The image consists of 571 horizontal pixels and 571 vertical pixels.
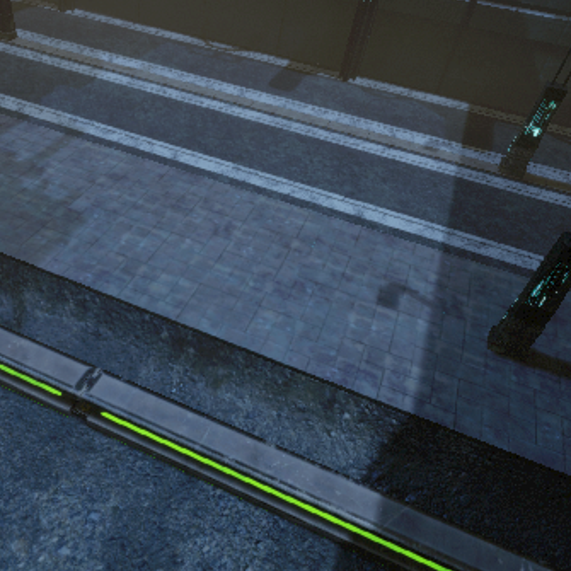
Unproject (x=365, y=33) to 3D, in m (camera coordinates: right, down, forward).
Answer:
(2.55, -8.67, 19.79)

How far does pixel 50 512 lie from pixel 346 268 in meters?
7.52

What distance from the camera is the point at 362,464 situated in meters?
9.48

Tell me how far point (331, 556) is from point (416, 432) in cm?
247

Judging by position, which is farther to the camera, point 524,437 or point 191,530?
point 524,437

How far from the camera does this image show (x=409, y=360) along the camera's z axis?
34.1 ft

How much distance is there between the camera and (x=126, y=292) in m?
10.1

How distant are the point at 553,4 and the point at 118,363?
1707 cm

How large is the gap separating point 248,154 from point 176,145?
1.99 metres

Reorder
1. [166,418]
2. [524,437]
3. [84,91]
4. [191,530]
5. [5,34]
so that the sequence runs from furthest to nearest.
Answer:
[5,34] > [84,91] > [524,437] > [166,418] > [191,530]

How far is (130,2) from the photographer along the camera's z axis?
21.6 metres

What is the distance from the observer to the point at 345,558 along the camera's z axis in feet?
27.7

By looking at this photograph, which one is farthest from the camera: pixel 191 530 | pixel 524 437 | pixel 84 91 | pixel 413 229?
pixel 84 91

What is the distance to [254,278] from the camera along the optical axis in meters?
11.2

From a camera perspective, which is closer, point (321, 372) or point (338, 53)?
point (321, 372)

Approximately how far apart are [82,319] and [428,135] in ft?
41.3

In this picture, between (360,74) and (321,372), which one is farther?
(360,74)

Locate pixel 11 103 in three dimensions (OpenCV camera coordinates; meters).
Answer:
(-8.11, -5.40, 15.00)

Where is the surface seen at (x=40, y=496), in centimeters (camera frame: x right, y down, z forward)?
(-384, 331, 790)

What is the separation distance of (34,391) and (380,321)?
261 inches

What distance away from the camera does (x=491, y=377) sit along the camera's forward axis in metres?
10.5

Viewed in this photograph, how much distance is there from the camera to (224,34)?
21.5 meters

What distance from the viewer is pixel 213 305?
34.0ft
